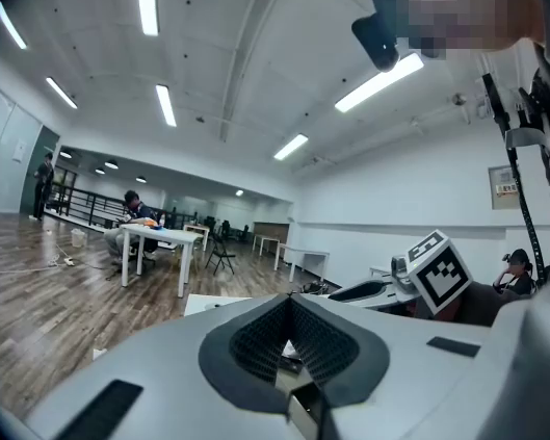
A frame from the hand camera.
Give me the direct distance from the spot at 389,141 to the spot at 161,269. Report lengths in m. 4.750 m
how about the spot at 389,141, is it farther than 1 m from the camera Yes
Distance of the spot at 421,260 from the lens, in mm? 128 mm
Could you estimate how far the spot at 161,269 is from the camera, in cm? 234.3 cm
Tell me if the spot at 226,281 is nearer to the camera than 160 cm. No
